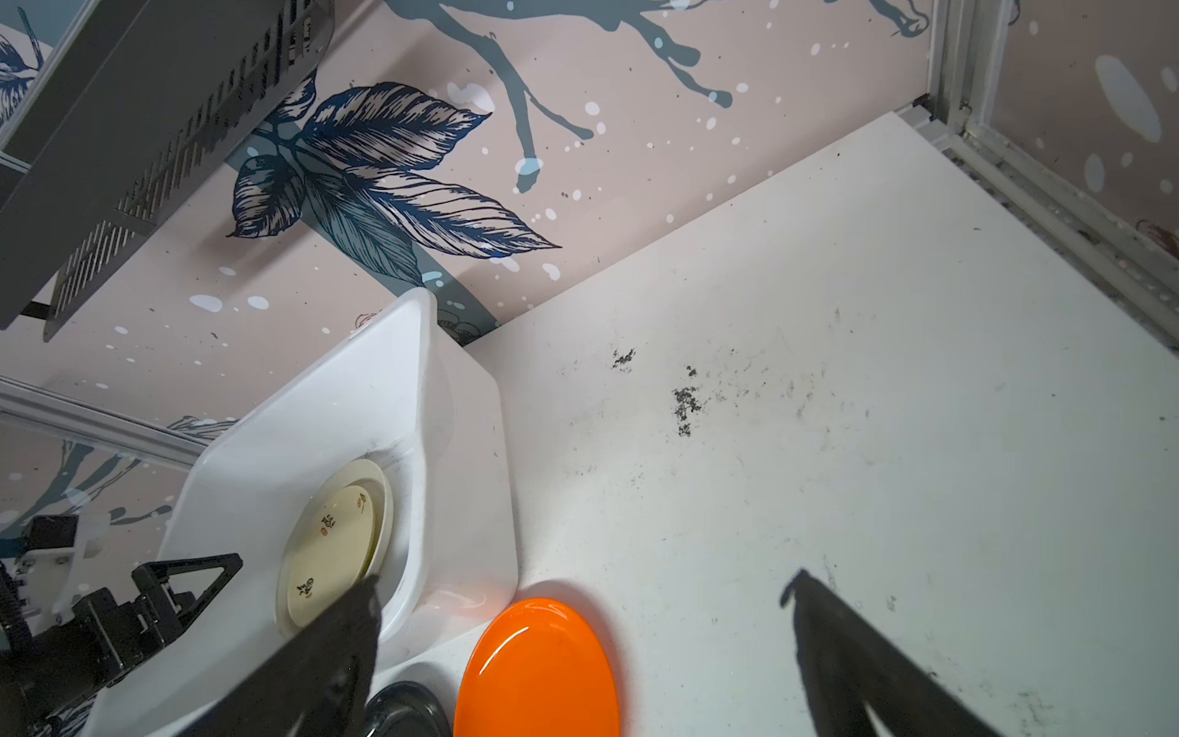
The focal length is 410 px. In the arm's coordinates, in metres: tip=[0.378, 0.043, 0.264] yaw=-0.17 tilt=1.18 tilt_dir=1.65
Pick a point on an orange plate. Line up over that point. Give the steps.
Orange plate: pixel (538, 679)
Where the gripper would land: (780, 658)
Gap right in the picture ~ -0.190 m
Gap up in the picture ~ -0.006 m
Picture right, in the arm's axes = (cos(yaw), sin(yaw)) = (cos(-0.17), sin(-0.17)) = (0.986, -0.169)
Picture up, in the arm's axes = (-sin(yaw), cos(yaw)) = (0.169, 0.986)
Move = gap right * picture right + gap up * picture up = -0.190 * (0.986, -0.169) + (-0.006) * (0.169, 0.986) = (-0.188, 0.026) m
Target = tip + move = (0.378, 0.043) + (-0.188, 0.026) = (0.190, 0.069) m
Length of the move = sqrt((-0.188)**2 + 0.026**2) = 0.190 m
Lined up to begin with (within 0.02 m)? 0.190 >= 0.02, so no
